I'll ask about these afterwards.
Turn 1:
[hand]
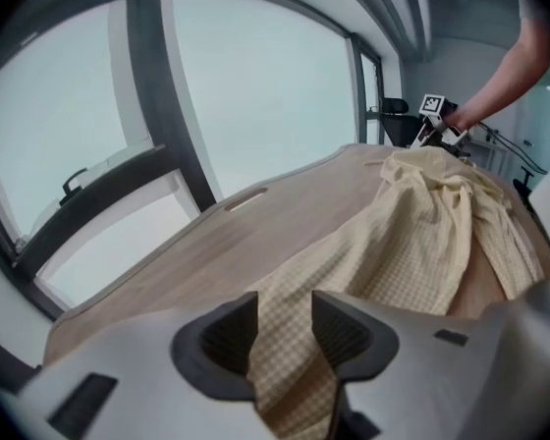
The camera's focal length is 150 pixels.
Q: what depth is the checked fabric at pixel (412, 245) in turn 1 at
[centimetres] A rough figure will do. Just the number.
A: 14
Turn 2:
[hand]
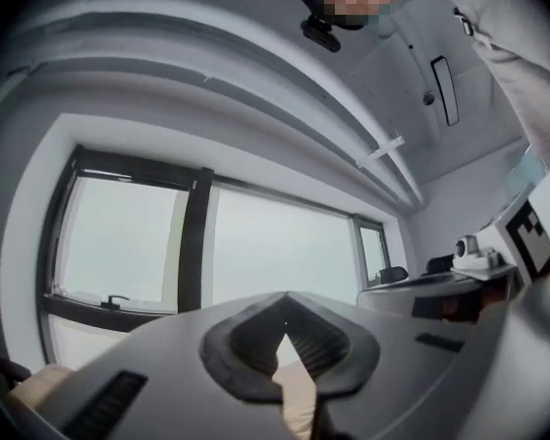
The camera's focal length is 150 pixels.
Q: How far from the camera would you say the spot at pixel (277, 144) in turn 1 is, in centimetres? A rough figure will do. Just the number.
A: 80
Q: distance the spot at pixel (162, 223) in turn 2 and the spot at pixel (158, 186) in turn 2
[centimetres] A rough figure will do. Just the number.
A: 23
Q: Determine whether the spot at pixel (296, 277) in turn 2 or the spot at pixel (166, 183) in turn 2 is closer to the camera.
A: spot at pixel (166, 183) in turn 2
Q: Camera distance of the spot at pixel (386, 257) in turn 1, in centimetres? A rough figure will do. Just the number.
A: 14
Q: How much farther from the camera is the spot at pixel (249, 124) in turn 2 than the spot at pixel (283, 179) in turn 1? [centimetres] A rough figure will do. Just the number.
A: 41
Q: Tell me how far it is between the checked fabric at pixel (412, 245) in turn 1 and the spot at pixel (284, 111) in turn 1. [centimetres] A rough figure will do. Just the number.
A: 91
